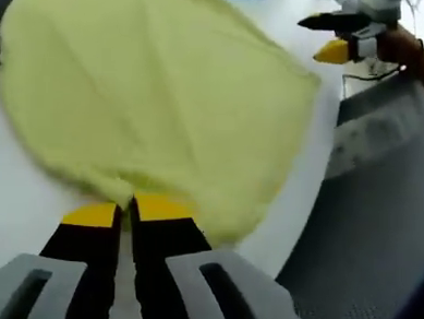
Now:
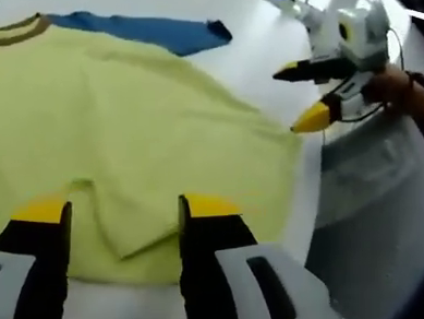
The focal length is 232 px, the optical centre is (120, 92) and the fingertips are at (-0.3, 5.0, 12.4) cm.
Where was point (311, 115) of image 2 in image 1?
[331, 46]
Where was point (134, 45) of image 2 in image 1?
out of view
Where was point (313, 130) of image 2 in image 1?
[332, 61]
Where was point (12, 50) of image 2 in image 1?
out of view
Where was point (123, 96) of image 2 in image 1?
[173, 15]
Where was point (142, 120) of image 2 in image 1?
[188, 33]
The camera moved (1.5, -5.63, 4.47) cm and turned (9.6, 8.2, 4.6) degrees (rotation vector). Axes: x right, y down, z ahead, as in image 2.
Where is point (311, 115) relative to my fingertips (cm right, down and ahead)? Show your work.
In image 1: (331, 46)
Lens distortion: too large to triangulate
Depth ~ 17.9 cm
Right of the camera ~ 19.8 cm
Down from the camera ~ 2.4 cm
From the fingertips = (right, down, depth) - fingertips = (19.8, 2.4, 17.9) - (-0.3, 5.0, 12.4) = (20.1, -2.6, 5.5) cm
Between the fingers? no
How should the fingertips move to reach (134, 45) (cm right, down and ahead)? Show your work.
In image 1: out of view, so can't triangulate
Depth ~ 33.3 cm
Right of the camera = (x - centre x) * depth / focal length = (134 - 120) * 33.3 / 232 = 2.0 cm
Down from the camera = (y - centre y) * depth / focal length = (45 - 92) * 33.3 / 232 = -6.7 cm
From the fingertips = (right, down, depth) - fingertips = (2.0, -6.7, 33.3) - (-0.3, 5.0, 12.4) = (2.3, -11.7, 20.9) cm
Between the fingers? no
